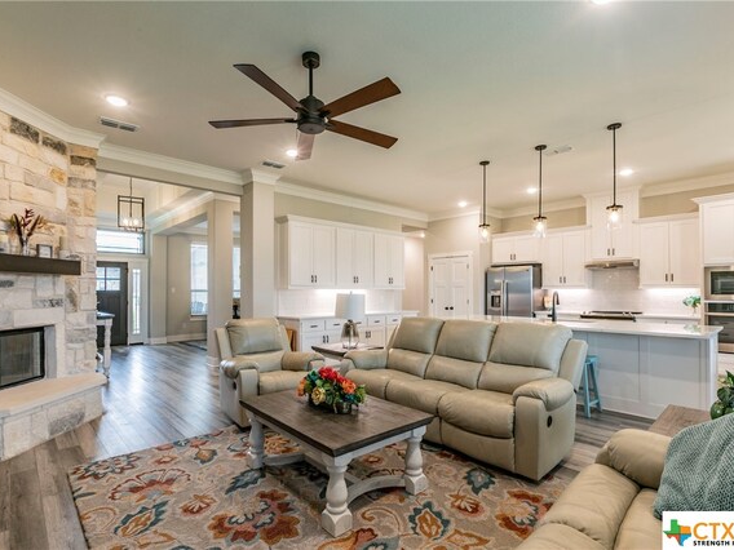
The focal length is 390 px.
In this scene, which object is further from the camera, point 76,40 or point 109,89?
point 109,89

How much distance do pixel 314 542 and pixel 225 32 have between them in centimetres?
308

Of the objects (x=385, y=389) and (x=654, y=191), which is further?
(x=654, y=191)

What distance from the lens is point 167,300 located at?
9.27 meters

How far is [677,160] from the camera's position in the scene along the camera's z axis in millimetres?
4979

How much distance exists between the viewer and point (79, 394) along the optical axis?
3.72 metres

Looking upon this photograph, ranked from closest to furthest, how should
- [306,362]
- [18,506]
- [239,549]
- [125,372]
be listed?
[239,549] < [18,506] < [306,362] < [125,372]

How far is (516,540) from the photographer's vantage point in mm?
2071

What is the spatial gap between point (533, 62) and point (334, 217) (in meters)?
4.32

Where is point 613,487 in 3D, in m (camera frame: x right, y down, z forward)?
(1.04, 0.90, 1.64)

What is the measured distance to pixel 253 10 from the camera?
2296 millimetres

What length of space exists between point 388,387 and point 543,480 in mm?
1388

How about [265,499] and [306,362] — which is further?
[306,362]

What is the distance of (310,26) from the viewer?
7.95 feet

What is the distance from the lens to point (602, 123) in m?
3.86

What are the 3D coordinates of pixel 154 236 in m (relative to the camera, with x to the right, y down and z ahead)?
(-5.04, -0.90, 9.14)

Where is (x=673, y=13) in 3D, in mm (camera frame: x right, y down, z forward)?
(1818, -1551, 2318)

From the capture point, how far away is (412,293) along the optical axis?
913 centimetres

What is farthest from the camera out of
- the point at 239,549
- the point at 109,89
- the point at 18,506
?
the point at 109,89

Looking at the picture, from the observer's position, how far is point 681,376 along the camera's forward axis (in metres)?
3.73

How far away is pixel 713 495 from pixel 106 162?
18.3 ft

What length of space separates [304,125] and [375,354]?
2415mm

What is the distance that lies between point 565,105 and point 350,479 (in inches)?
139
